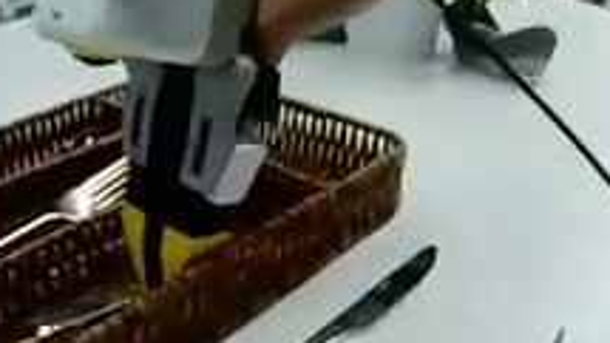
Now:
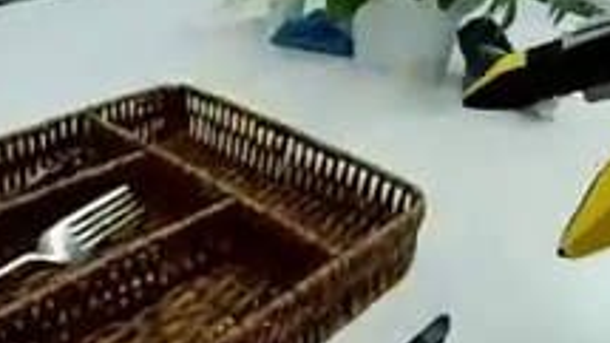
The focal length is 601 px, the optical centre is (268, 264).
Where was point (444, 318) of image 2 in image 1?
[430, 249]
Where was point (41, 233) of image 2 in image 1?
[60, 196]
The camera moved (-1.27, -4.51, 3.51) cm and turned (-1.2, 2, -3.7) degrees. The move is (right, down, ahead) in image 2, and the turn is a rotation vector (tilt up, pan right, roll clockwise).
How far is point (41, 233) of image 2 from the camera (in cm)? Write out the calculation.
Same point in image 1: (60, 196)
Lens distortion: too large to triangulate
Depth by eye ~ 35.1 cm
